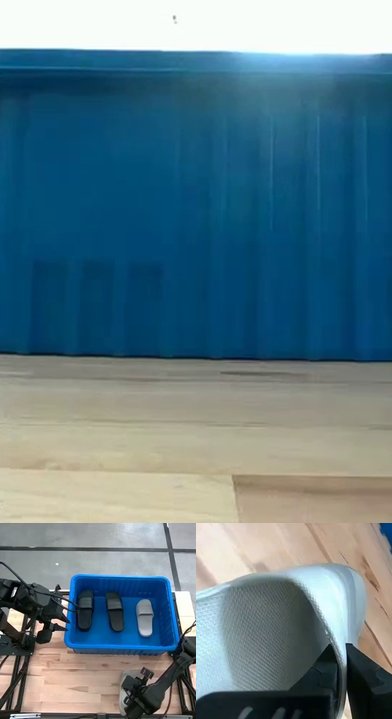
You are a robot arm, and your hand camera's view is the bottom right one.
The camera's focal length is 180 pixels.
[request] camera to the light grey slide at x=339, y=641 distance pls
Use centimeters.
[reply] About 8.3 centimeters
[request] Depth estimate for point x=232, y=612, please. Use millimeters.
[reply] About 128 millimeters
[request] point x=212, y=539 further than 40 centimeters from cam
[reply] No
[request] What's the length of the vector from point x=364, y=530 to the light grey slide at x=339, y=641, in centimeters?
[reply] About 20.8 centimeters
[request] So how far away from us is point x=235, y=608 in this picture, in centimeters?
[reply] About 12.8 centimeters
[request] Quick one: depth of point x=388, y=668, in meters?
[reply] About 0.246 meters
